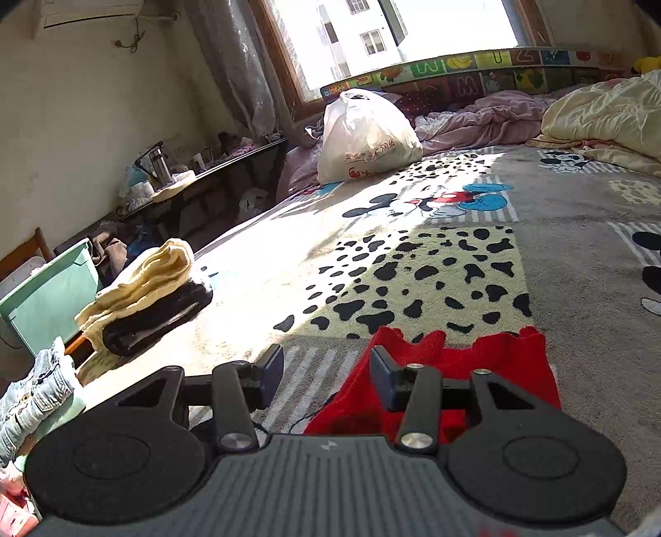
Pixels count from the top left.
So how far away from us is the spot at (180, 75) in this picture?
1746 millimetres
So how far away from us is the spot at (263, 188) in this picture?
1939 millimetres
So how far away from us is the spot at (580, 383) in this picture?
174 millimetres
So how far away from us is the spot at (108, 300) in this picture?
441 millimetres
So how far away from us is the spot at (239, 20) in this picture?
1316 millimetres
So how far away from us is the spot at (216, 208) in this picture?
2054 millimetres
